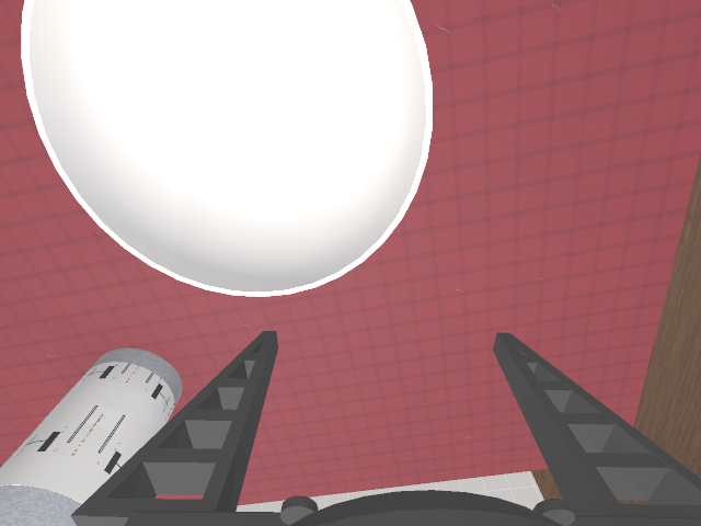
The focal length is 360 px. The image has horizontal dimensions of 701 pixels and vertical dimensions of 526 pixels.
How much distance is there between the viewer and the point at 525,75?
0.189 m

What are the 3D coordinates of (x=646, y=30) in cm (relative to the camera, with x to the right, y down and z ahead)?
(15.0, -11.8, 18.0)

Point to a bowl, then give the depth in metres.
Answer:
(234,129), 0.197 metres

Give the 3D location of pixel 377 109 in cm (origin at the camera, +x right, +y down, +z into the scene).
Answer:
(1.4, -7.8, 18.0)

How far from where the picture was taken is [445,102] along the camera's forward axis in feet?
0.640

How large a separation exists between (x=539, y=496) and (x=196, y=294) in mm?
684

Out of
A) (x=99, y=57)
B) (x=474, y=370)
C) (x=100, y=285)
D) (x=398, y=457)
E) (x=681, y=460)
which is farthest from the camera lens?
(x=681, y=460)

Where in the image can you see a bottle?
[88, 437]

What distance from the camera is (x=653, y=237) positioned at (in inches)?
9.12

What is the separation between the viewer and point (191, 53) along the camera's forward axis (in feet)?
0.590

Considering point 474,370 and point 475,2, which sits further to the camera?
point 474,370

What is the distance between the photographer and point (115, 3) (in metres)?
0.155

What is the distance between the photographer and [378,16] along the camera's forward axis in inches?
5.96

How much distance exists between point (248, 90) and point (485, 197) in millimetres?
150

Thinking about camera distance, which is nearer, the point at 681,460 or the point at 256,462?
the point at 256,462

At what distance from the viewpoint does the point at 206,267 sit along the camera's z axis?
0.199m

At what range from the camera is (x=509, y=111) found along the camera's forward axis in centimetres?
19.7

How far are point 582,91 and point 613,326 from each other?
0.172m

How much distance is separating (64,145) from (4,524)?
178 mm
